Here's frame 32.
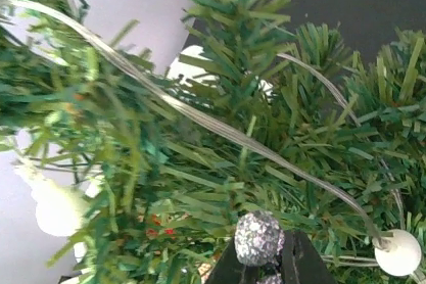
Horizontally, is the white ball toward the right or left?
right
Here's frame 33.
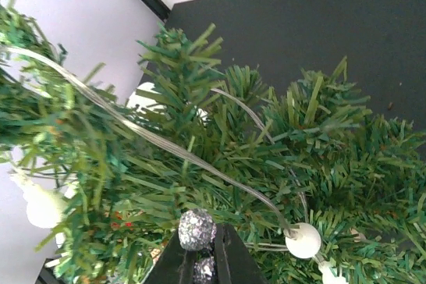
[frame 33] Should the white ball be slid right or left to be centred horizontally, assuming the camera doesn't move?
left
